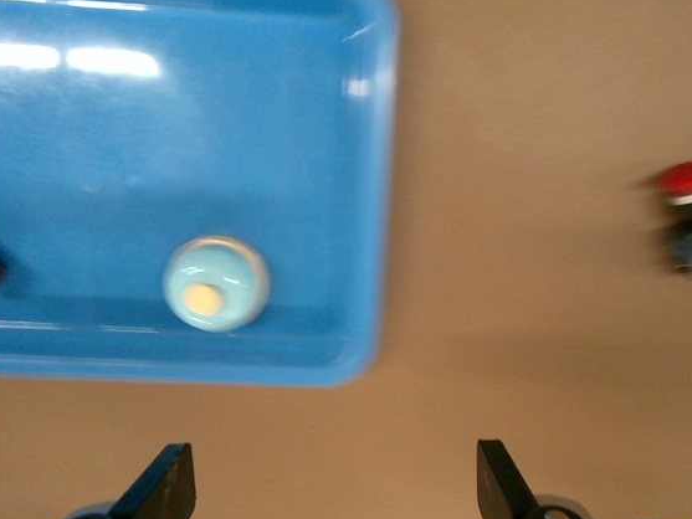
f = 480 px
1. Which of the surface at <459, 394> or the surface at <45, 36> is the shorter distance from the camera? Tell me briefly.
the surface at <45, 36>
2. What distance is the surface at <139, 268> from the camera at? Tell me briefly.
Close to 348 mm.
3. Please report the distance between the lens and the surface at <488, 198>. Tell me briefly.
Its depth is about 335 mm.
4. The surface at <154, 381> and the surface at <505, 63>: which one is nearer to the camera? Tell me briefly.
The surface at <505, 63>.
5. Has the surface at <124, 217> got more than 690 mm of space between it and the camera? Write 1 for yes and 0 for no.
0
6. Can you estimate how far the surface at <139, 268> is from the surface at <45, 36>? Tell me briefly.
Just about 157 mm.
